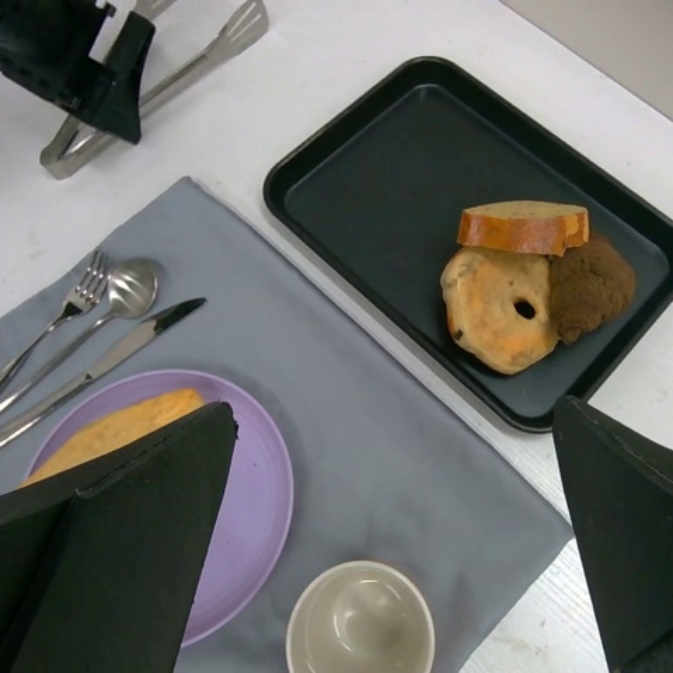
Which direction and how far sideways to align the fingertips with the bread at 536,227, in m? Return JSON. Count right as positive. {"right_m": 0.097}
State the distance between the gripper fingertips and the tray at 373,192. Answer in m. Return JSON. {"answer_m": 0.402}
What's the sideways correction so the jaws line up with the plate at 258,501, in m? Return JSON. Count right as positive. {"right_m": -0.109}
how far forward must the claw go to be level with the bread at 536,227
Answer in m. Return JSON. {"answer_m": 0.242}
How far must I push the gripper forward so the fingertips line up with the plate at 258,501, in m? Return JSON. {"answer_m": 0.093}
